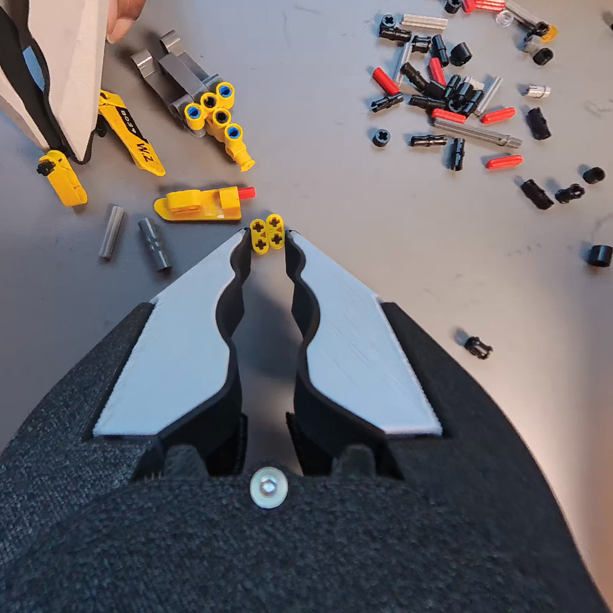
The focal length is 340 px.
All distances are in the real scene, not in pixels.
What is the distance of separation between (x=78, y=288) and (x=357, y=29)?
0.189m

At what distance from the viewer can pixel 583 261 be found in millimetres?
173

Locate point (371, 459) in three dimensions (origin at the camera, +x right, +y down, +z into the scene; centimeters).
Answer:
(1.0, 2.6, 6.4)

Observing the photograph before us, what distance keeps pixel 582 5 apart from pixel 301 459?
0.911 feet

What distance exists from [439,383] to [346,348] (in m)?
0.021

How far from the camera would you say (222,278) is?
0.102 m

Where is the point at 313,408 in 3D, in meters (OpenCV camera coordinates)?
(0.001, 0.021, 0.075)

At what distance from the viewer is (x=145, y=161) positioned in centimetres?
13.4

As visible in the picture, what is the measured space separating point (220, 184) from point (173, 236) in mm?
33

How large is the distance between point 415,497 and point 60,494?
56mm

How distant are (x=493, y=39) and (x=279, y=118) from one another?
0.125m

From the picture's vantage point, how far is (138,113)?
0.146m

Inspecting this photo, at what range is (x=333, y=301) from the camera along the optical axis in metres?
0.098

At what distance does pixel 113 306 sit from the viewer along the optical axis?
0.140m

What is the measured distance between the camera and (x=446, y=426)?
0.071m

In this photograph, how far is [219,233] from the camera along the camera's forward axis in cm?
14.9

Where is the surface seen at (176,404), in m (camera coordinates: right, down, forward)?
(-0.027, 0.019, 0.068)

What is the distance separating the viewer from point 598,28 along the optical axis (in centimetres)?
18.4
